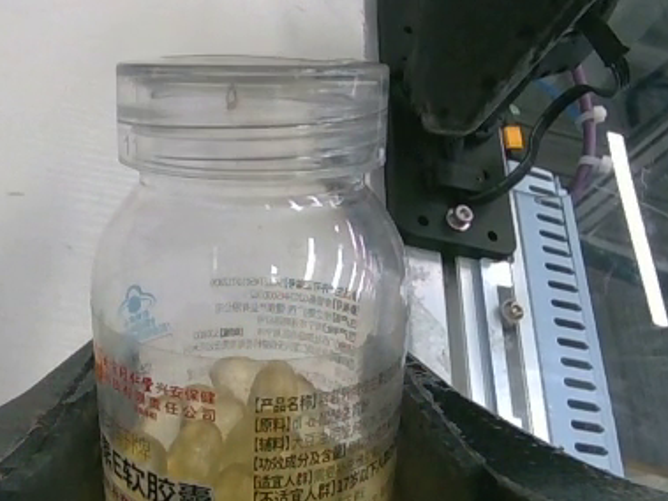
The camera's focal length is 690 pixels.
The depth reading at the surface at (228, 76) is 0.084 metres.
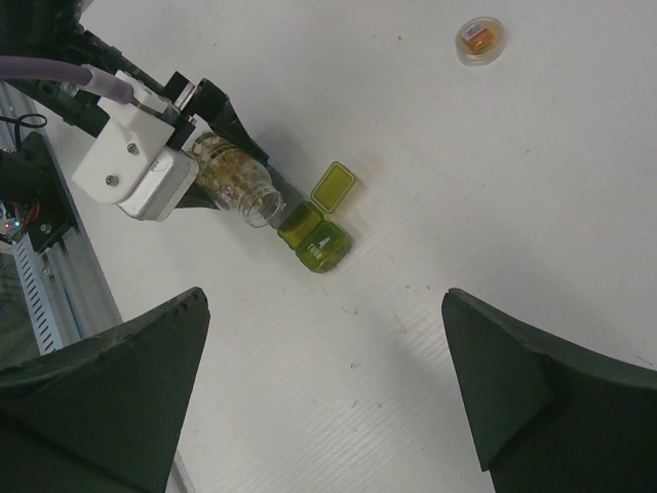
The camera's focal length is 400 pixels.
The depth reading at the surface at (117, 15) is 0.586 metres.
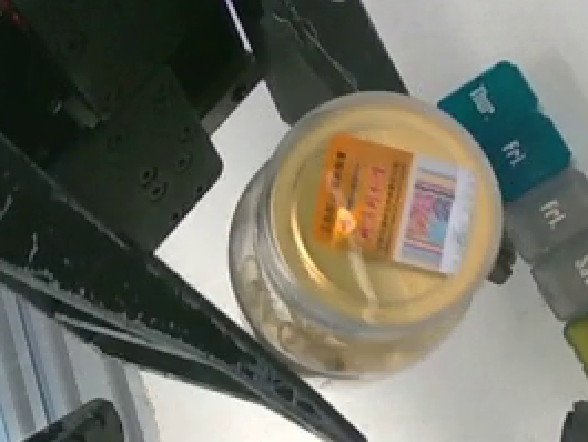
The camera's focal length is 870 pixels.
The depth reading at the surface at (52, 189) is 0.162 metres.
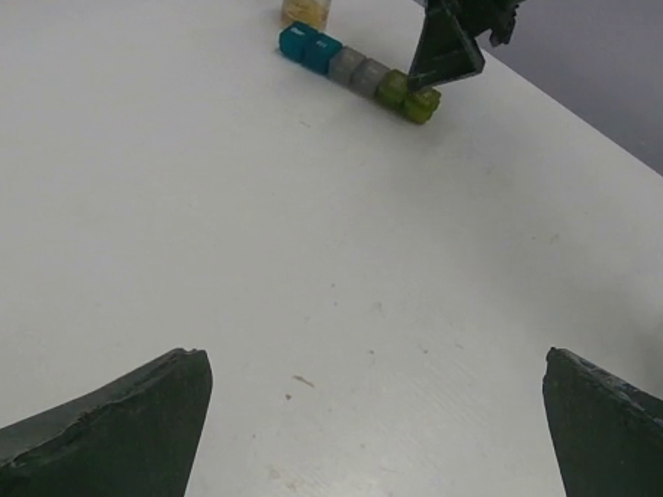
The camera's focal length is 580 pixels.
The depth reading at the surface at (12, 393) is 0.357 metres.
